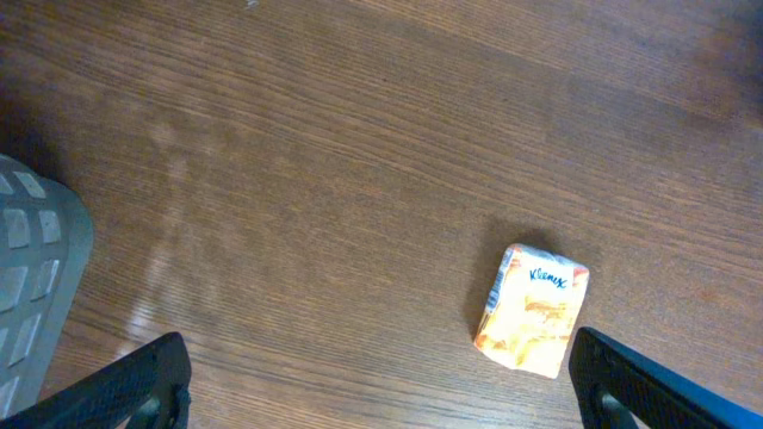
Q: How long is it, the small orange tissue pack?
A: 0.078 metres
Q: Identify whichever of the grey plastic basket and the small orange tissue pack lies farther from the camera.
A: the small orange tissue pack
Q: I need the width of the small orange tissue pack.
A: 0.055 metres
